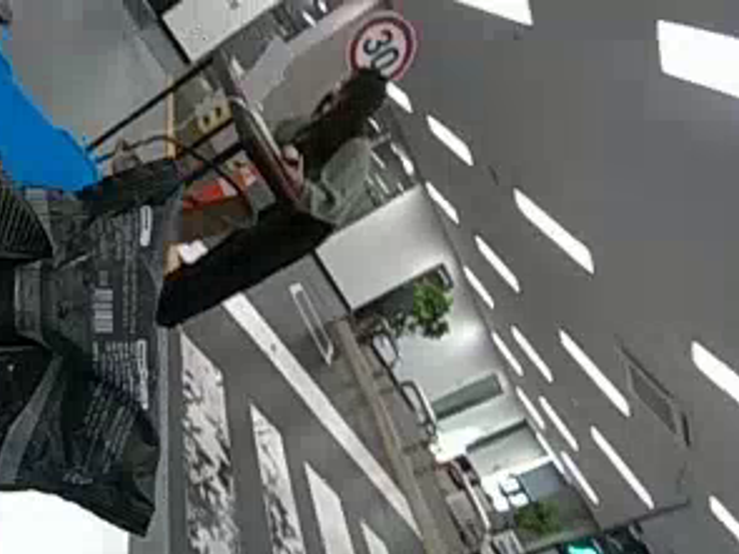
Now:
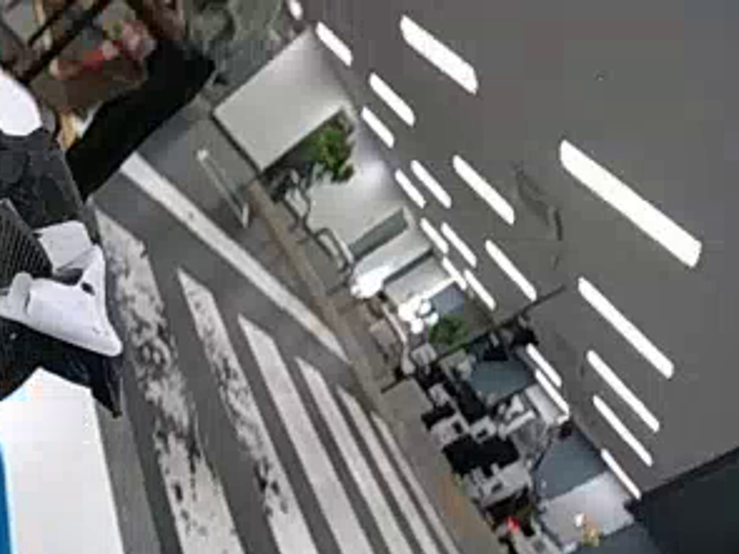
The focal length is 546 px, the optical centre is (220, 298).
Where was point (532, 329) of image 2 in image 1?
[646, 544]
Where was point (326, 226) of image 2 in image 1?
[412, 379]
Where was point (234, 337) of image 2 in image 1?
[297, 487]
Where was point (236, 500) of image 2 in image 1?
out of view
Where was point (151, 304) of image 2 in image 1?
[217, 438]
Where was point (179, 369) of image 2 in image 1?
[232, 517]
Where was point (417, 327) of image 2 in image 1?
[500, 505]
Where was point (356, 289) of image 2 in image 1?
[436, 450]
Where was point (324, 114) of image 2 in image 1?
[424, 264]
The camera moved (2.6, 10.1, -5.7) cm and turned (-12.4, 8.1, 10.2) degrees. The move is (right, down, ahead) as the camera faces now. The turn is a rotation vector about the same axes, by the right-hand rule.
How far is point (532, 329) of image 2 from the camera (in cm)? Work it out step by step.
Match in image 1: (646, 544)
Lens distortion: small
With the camera's turn undone = (646, 544) rotated by (12.4, -8.1, -10.2) degrees = (537, 338)
Disparity in y = 338 - 329 = 9 px, too small to triangulate
Depth by eye ≈ 644.6 cm
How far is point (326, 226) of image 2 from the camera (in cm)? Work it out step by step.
Match in image 1: (412, 379)
Lens distortion: small
With the camera's turn undone = (412, 379) rotated by (12.4, -8.1, -10.2) degrees = (329, 233)
Disparity in y = 233 - 226 = 7 px, too small to triangulate
Depth by eye ≈ 676.1 cm
